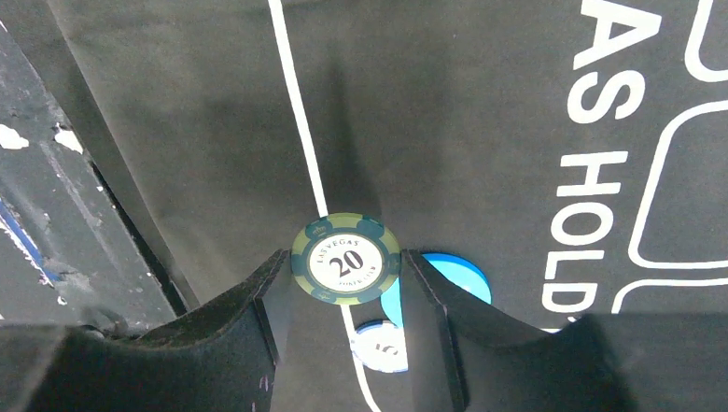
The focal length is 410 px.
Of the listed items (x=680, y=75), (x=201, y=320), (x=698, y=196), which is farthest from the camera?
(x=698, y=196)

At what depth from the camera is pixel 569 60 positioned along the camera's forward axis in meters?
0.130

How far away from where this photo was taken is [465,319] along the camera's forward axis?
82 millimetres

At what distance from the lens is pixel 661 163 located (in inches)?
5.74

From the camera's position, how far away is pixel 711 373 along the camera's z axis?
3.2cm

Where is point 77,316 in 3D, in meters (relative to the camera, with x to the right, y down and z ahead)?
(-0.174, 0.067, 0.238)

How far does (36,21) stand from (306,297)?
6.18 inches

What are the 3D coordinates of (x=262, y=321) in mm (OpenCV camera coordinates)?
(-25, 29, 100)

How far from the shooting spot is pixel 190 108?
6.03 inches

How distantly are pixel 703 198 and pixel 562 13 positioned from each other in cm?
9.1

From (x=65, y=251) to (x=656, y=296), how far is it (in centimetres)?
29.0

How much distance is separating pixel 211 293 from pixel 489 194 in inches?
5.79

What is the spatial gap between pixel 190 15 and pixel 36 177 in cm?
11.9

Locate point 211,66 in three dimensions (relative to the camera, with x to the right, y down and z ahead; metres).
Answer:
(-0.055, -0.050, 0.143)

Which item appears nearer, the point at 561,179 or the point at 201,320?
the point at 201,320

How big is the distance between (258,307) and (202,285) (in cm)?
12.5

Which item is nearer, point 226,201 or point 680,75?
point 680,75

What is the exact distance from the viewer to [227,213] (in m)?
0.180

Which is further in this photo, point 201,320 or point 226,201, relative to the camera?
point 226,201

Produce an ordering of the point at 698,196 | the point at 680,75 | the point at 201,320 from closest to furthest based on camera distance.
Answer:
the point at 201,320, the point at 680,75, the point at 698,196

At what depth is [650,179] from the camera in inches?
5.89

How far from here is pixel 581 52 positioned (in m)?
0.128

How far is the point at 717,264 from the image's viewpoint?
0.167m
